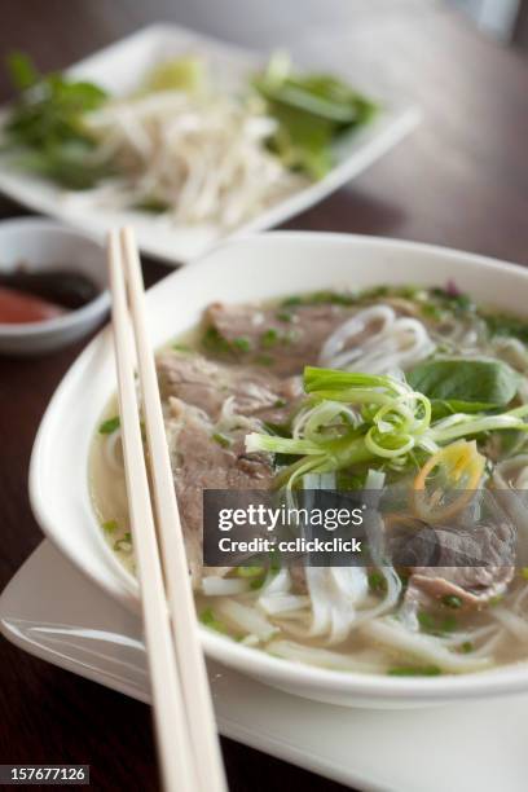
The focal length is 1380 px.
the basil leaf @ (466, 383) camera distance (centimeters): 52
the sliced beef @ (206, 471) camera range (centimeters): 50
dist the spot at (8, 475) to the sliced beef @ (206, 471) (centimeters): 12
